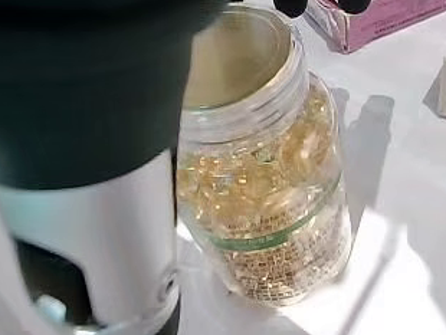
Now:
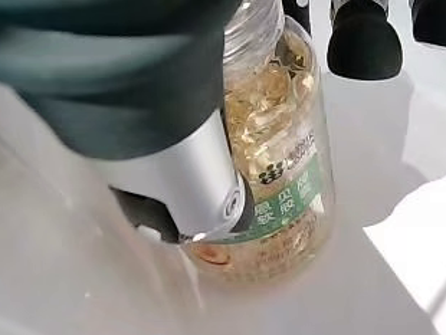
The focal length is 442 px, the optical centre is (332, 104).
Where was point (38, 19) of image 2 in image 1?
on the gripper
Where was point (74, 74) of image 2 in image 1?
on the gripper
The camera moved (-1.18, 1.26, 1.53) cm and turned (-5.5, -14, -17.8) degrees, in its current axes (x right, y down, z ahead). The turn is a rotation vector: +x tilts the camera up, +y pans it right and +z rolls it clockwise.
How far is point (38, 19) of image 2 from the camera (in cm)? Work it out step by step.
Same point in image 1: it moves with the camera, so can't triangulate
Depth by eye ≈ 4.6 cm
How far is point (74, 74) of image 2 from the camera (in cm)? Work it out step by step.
Same point in image 1: it moves with the camera, so can't triangulate
Depth by eye ≈ 5.0 cm
